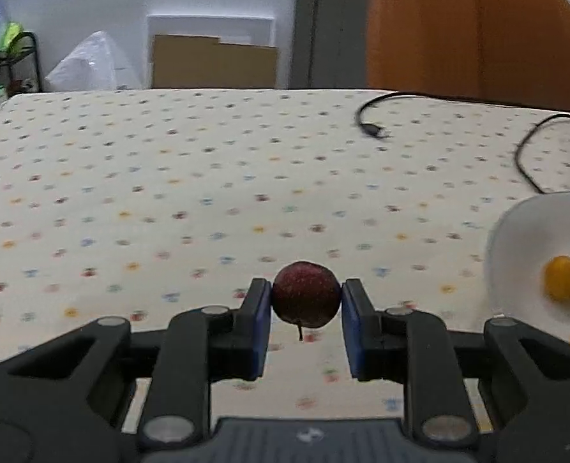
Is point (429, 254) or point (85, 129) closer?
point (429, 254)

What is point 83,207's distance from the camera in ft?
0.999

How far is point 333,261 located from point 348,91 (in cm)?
26.1

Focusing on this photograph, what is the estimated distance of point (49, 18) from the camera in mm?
1494

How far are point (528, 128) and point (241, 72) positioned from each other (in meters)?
1.277

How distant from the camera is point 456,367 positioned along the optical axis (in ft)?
0.263

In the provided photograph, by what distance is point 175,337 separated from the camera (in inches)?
3.67

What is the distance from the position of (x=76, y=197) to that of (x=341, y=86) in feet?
4.847

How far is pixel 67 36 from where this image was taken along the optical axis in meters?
1.537

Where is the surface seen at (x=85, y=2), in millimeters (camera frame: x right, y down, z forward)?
(-733, -801, 1465)

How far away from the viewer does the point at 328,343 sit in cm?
22.9

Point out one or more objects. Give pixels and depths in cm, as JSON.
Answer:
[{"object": "desk", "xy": [122, 198], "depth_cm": 31.5}, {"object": "speckled dark-red fruit", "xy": [307, 294], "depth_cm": 14.0}]

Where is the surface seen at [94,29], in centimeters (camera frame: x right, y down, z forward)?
(-71.0, -71.7, 152.8)

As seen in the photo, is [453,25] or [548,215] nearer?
[548,215]

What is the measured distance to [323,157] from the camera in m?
0.370

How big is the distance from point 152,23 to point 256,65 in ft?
1.313

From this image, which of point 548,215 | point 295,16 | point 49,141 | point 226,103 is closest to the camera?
point 548,215

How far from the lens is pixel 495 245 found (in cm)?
23.1
